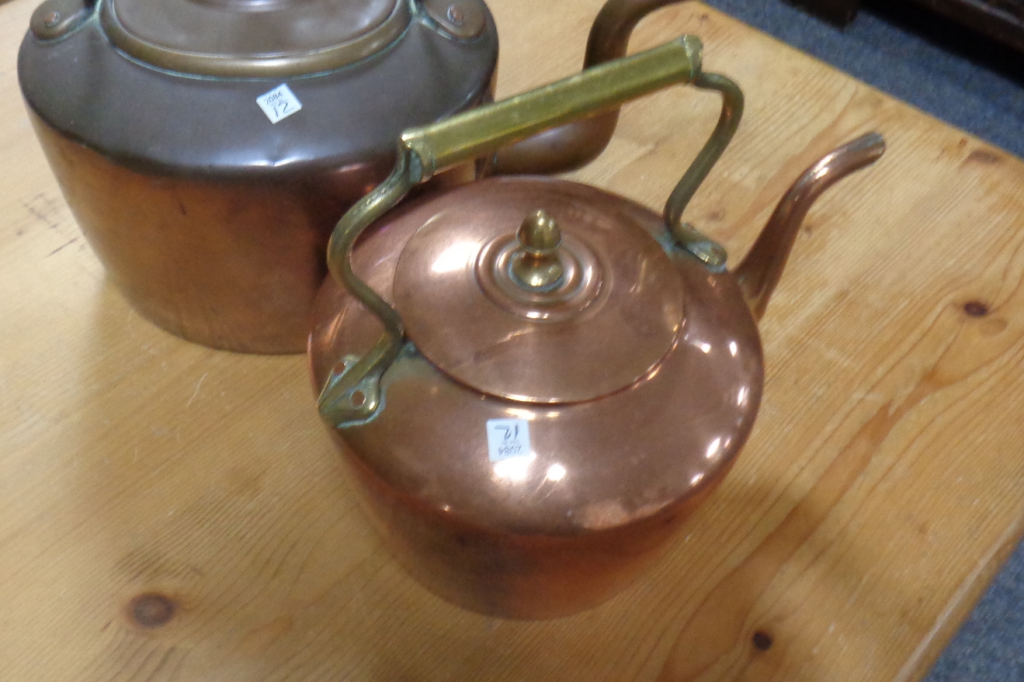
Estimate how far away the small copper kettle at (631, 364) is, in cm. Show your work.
Edges: (697, 37), (412, 576)
Actual size ≈ 27.9 cm
Apparent size = √((697 - 412)² + (576 - 37)²) = 610 px
Focal length ≈ 1010 px
Depth = focal length × actual size / apparent size = 1010 × 27.9 / 610 = 46.2 cm
